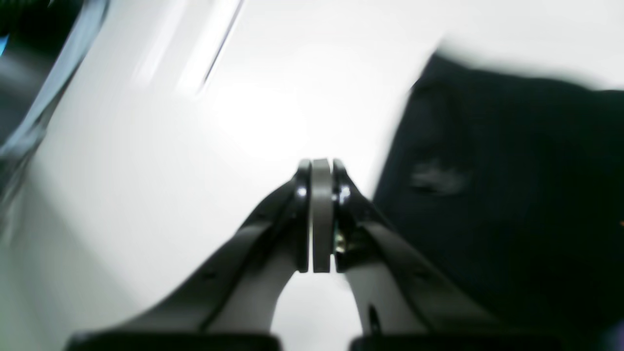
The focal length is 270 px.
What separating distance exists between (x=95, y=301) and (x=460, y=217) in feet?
1.918

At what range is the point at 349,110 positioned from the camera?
290mm

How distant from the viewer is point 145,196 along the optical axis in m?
0.476

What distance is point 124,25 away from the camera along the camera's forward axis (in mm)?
599

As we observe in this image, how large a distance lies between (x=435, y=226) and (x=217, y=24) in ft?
1.591

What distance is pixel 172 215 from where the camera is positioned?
1.414 feet

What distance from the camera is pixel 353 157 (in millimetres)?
277

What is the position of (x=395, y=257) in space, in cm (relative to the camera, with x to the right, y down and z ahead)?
(2.0, 2.0, 6.6)

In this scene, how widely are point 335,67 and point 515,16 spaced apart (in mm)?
171

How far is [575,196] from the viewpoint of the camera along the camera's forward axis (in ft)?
0.590

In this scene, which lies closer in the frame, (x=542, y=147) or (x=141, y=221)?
(x=542, y=147)

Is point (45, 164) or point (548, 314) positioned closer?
point (548, 314)

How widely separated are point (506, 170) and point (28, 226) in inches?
32.04

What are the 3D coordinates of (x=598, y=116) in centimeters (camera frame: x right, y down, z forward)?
(19.6, -4.3, 18.1)

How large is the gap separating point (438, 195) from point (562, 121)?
0.331 feet

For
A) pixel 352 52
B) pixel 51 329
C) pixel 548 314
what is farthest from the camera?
pixel 51 329

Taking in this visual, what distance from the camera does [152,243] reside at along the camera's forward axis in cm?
43.7

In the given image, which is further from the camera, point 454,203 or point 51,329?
point 51,329

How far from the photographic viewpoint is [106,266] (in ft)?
1.529

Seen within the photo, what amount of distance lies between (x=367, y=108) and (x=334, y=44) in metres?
0.101

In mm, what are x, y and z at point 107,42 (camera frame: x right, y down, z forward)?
(-479, -310, 597)

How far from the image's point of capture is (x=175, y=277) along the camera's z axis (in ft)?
1.292

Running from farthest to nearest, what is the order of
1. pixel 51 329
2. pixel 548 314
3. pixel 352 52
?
pixel 51 329 → pixel 352 52 → pixel 548 314
